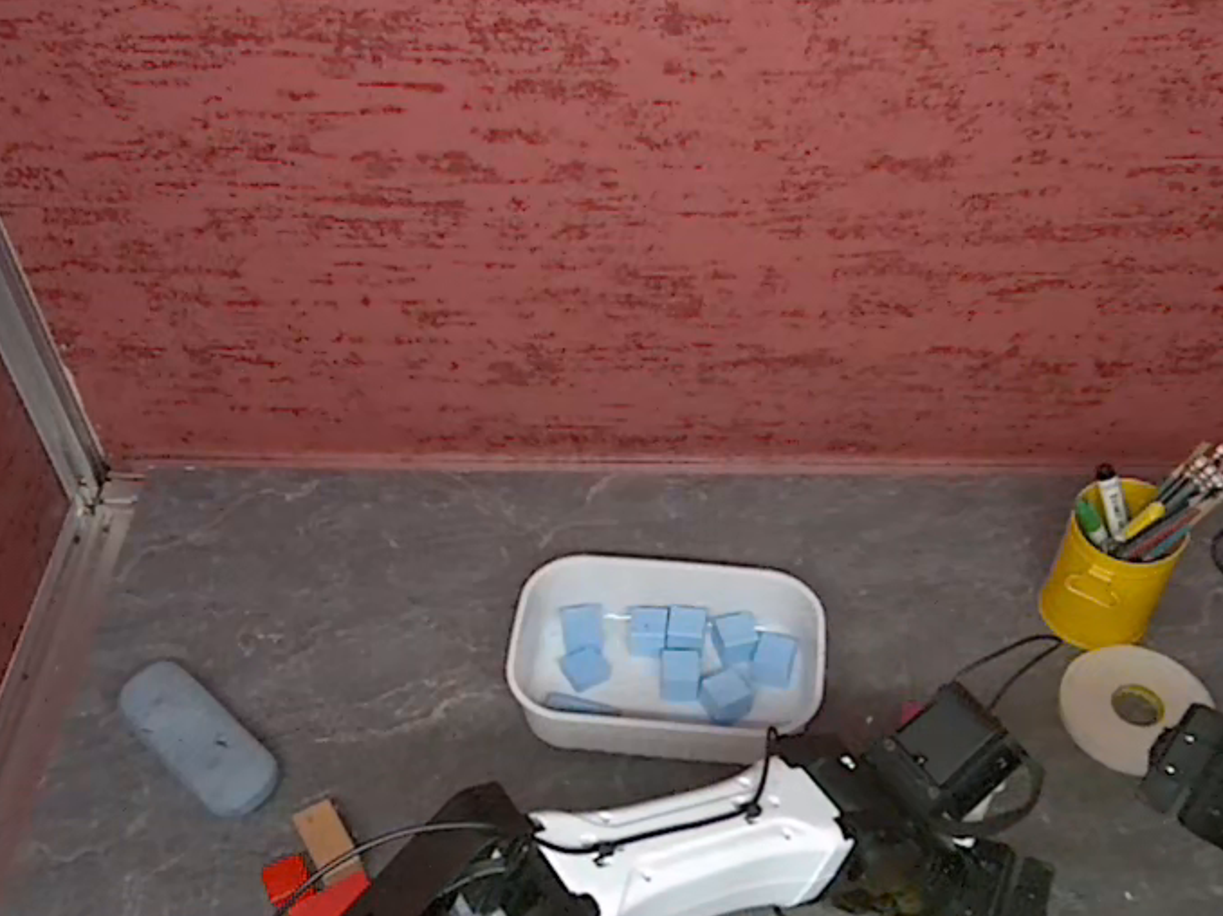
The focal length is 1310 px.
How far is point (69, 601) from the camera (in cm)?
117.3
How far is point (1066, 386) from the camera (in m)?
1.185
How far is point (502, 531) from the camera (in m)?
1.193
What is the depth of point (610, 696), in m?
1.077
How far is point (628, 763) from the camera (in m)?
1.033
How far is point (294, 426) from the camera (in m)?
1.229
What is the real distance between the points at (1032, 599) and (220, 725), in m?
0.689
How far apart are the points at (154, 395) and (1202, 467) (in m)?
0.903
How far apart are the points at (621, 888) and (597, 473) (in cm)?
73.0
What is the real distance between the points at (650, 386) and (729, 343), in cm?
8.5
